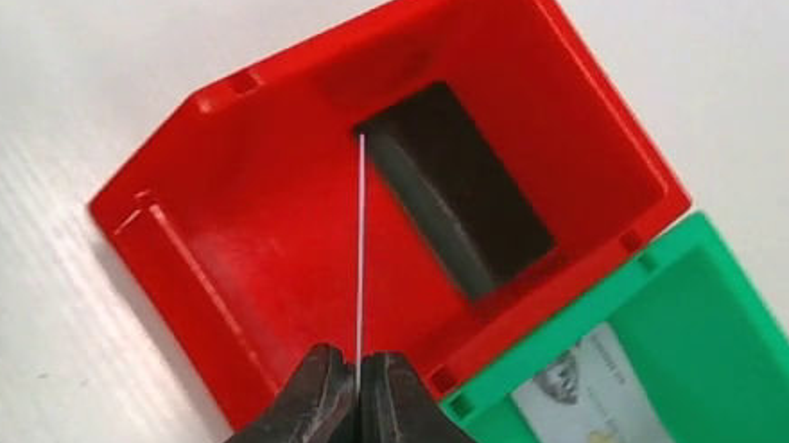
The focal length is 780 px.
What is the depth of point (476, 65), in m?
0.325
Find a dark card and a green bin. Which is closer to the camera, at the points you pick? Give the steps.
Dark card: at (458, 189), depth ≈ 33.8 cm
Green bin: at (762, 386), depth ≈ 28.7 cm
Depths: 28.7 < 33.8
Closer: green bin
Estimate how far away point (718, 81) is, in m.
0.408
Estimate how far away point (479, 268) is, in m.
0.334
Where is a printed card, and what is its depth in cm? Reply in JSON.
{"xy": [583, 404], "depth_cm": 32.5}
